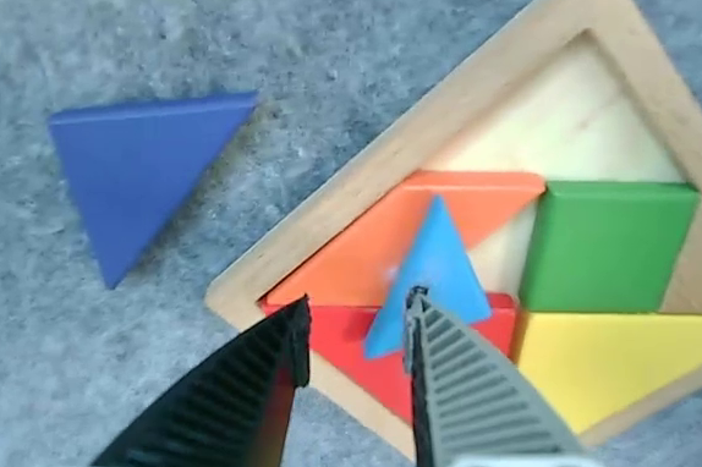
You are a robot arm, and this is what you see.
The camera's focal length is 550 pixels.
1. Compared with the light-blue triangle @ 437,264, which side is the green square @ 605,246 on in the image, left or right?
right
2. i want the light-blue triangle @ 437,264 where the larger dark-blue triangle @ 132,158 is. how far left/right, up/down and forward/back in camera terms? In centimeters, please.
7.1 centimetres left; 2.5 centimetres up; 0.9 centimetres back
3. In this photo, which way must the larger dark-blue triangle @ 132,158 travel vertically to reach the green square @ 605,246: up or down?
down
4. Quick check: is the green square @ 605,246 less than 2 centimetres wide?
no
